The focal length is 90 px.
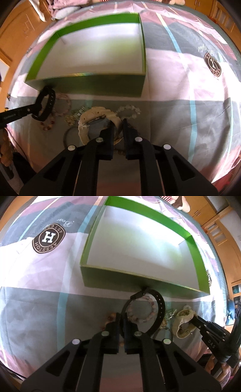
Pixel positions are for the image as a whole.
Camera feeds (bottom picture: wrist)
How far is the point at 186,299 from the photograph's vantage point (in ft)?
0.678

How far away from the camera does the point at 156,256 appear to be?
0.678ft

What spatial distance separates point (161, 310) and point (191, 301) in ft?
0.578

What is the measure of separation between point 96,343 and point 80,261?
0.072m

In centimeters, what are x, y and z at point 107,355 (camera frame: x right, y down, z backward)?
(-2.2, 10.4, -13.3)

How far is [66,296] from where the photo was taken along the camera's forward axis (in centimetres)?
13.3

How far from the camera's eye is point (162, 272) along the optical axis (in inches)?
7.94

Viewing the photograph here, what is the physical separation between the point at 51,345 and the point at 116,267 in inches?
7.13

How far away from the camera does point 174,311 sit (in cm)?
19.4

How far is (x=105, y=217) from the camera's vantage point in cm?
18.5

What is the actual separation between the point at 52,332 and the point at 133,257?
8.12 inches

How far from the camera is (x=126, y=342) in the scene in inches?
2.79

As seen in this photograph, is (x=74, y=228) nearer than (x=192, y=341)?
Yes

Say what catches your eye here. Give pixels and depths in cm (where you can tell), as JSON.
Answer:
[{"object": "round brown logo", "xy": [48, 239], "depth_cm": 13.1}, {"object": "black watch strap", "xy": [160, 307], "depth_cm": 13.4}, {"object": "open green box", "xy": [113, 279], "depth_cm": 11.0}, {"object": "pink bead bracelet", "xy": [142, 315]}, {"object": "cream watch", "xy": [183, 321], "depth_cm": 15.8}]

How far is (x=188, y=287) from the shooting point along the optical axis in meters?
0.118

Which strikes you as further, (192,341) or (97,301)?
(192,341)

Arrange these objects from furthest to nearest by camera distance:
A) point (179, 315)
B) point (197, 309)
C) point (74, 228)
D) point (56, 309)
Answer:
point (197, 309) → point (179, 315) → point (74, 228) → point (56, 309)

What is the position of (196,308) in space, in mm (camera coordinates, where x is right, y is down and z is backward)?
(245, 49, -229)
